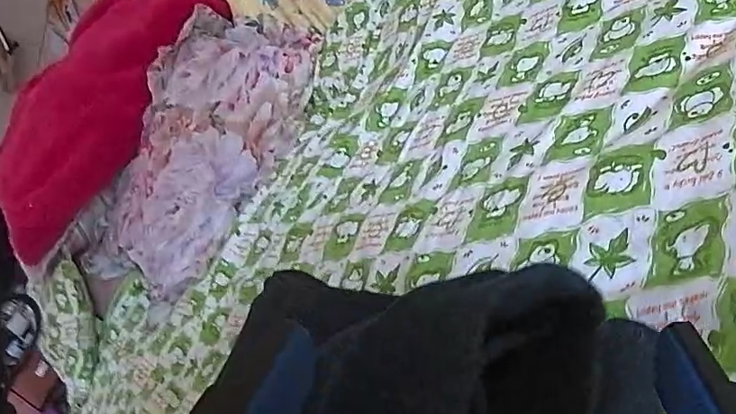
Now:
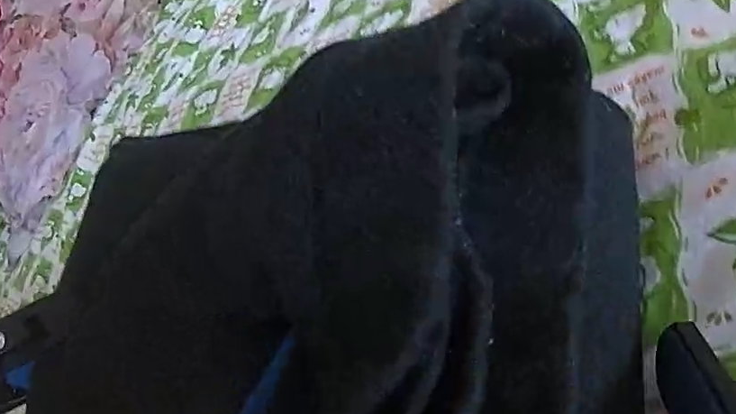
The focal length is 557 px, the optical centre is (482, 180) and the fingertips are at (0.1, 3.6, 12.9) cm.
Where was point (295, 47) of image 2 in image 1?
[427, 200]
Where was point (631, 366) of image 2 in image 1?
out of view
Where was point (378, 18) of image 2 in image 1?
[499, 193]
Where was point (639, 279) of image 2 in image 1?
out of view
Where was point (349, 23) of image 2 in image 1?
[475, 190]
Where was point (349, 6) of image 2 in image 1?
[476, 172]
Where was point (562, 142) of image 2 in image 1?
[575, 376]
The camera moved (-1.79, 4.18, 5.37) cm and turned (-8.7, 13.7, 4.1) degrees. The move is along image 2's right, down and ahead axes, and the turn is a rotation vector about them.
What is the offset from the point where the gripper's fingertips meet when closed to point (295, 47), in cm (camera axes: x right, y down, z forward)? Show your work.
In image 1: (427, 200)
Lens distortion: too large to triangulate
Depth by eye: about 31.3 cm
Right of the camera: about -11.2 cm
Down from the camera: about -8.0 cm
From the fingertips = (right, down, depth) - fingertips = (-11.2, -8.0, 31.3) - (0.1, 3.6, 12.9) = (-11.3, -11.6, 18.4) cm
Between the fingers? no
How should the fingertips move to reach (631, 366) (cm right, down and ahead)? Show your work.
In image 1: out of view, so can't triangulate
Depth by eye: about 11.3 cm
Right of the camera: about 3.3 cm
Down from the camera: about 4.0 cm
From the fingertips = (right, down, depth) - fingertips = (3.3, 4.0, 11.3) - (0.1, 3.6, 12.9) = (3.2, 0.4, -1.6) cm
Between the fingers? maybe
